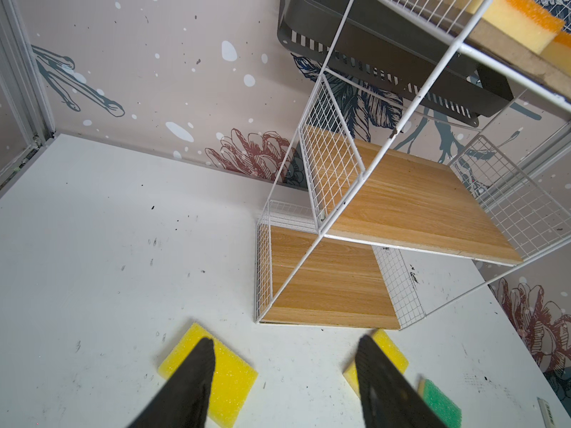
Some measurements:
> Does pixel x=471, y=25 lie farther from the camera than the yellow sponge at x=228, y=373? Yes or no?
no
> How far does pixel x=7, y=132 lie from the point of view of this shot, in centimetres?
44.8 centimetres.
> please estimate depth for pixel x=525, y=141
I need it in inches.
I'd say 25.8 inches.
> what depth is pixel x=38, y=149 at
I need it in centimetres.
Looks like 50.1 centimetres.
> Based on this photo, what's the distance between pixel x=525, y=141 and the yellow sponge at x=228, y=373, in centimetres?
Just about 88.6 centimetres.
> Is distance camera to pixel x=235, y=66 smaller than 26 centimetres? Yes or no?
no
